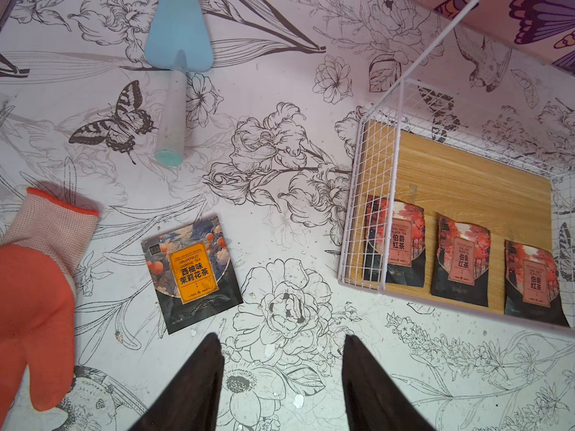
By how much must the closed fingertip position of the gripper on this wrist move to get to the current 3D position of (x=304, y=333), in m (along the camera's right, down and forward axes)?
(0.019, 0.071, 0.169)

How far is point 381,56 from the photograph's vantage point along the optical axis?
1.104 ft

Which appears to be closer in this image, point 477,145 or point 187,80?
point 187,80

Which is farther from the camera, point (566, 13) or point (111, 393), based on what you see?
point (566, 13)

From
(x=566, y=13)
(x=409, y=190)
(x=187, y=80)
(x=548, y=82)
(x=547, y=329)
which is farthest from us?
(x=548, y=82)

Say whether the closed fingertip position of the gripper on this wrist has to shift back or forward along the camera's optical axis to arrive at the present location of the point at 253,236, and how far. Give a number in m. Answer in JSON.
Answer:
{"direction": "forward", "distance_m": 0.172}

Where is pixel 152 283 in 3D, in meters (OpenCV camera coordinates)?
(-0.136, 0.063, 0.242)

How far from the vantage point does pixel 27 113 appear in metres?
0.239

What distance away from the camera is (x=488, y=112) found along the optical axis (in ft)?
1.188

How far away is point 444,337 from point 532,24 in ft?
1.505

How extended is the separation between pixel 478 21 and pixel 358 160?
324mm

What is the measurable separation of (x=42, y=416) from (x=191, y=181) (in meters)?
0.233

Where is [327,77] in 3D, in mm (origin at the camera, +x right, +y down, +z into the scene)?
(52, -171, 315)

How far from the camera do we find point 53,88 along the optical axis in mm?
247

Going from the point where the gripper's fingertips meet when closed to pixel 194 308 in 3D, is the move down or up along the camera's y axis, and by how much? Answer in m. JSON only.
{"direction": "down", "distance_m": 0.038}

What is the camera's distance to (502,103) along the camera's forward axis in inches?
14.59

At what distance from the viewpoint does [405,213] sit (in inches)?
11.42

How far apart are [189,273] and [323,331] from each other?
0.155m

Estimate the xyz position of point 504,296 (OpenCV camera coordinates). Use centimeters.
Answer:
(27.1, 9.4, 30.8)

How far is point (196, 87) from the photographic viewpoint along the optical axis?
10.93 inches

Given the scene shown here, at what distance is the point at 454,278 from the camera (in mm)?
294

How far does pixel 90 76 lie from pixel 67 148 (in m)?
0.079

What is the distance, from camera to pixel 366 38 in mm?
336

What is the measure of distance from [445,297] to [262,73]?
0.336 m

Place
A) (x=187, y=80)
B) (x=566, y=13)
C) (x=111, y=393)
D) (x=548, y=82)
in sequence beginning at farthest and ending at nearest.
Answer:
(x=548, y=82)
(x=566, y=13)
(x=187, y=80)
(x=111, y=393)

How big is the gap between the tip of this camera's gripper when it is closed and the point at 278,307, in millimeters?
173

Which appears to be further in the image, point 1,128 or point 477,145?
point 477,145
